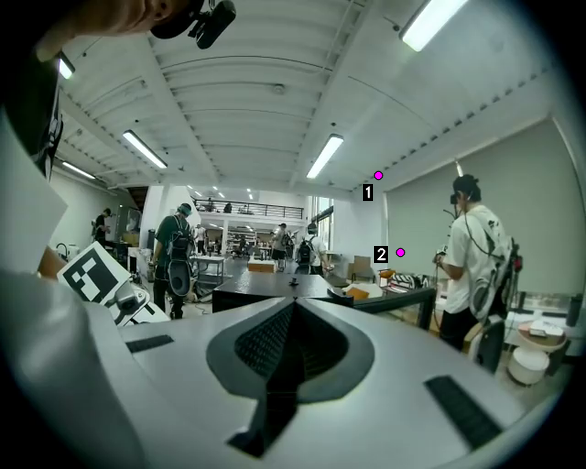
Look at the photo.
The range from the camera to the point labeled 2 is 2.36 m.
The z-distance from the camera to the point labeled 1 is 2.77 m.
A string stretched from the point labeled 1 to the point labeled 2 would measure 1.76 m.
